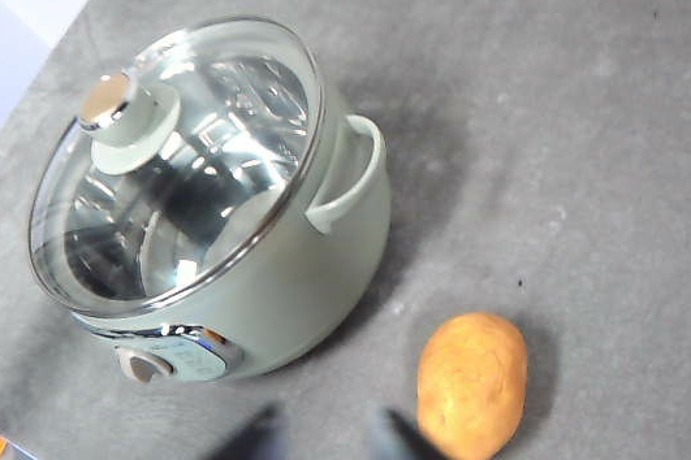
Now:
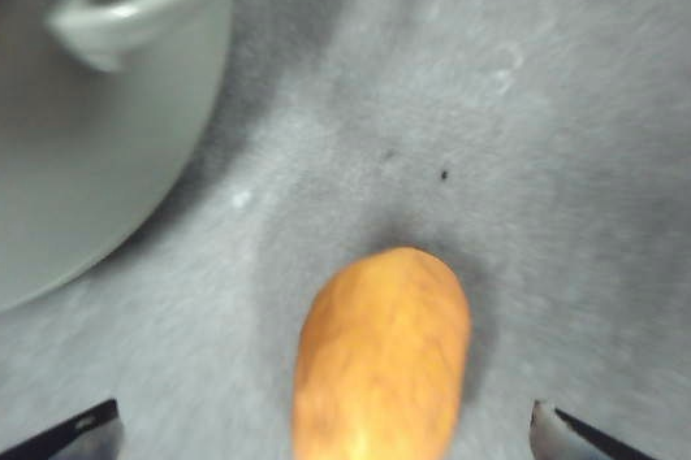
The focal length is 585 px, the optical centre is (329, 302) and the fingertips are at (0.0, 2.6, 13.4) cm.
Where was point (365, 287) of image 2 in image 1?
[451, 328]
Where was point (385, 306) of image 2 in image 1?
[462, 334]
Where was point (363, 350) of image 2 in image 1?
[449, 357]
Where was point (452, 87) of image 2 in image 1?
[523, 235]
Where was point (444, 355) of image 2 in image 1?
[497, 357]
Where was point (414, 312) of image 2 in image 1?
[479, 336]
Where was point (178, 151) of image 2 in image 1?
[361, 278]
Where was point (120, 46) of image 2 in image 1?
[331, 219]
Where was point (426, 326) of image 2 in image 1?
[486, 343]
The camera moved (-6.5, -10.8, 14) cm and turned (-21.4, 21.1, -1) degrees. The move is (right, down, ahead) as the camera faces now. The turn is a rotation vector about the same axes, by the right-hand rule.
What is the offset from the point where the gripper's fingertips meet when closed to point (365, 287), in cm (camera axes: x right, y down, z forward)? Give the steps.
Match in image 1: (451, 328)
Lens distortion: small
Corrected for the turn = (451, 328) rotated by (21.4, -21.1, 1) degrees = (233, 101)
Shift in y = 101 - 287 = -186 px
Pixels from centre = 101 - 302 = -201 px
Depth = (focal length × move down - pixels from centre × move ahead) / shift = (585 × (-10.8) - (-201) × 14) / (-186) = (-6318 - (-2814)) / (-186) = -3504 / (-186) = 18.8 cm
Right of the camera = (x - centre x) × depth / focal length = (365 - 329) × 18.8 / 585 = 1.2 cm
Down from the camera = (y - centre y) × depth / focal length = (287 - 302) × 18.8 / 585 = -0.5 cm
Offset = (right, down, depth) - fingertips = (1.2, -0.5, 18.8) - (0.0, 2.6, 13.4) = (1.2, -3.1, 5.4) cm
If I closed now, would that point be between the fingertips? no
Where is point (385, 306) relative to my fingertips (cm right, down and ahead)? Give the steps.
Match in image 1: (462, 334)
Lens distortion: small
Corrected for the turn = (462, 334) rotated by (21.4, -21.1, 1) degrees = (244, 108)
Shift in y = 108 - 306 = -198 px
Pixels from centre = 108 - 302 = -194 px
Depth = (focal length × move down - pixels from centre × move ahead) / shift = (585 × (-10.8) - (-194) × 14) / (-198) = (-6318 - (-2716)) / (-198) = -3602 / (-198) = 18.2 cm
Right of the camera = (x - centre x) × depth / focal length = (385 - 329) × 18.2 / 585 = 1.7 cm
Down from the camera = (y - centre y) × depth / focal length = (306 - 302) × 18.2 / 585 = 0.1 cm
Offset = (right, down, depth) - fingertips = (1.7, 0.1, 18.2) - (0.0, 2.6, 13.4) = (1.7, -2.5, 4.8) cm
If I closed now, would that point be between the fingertips? no
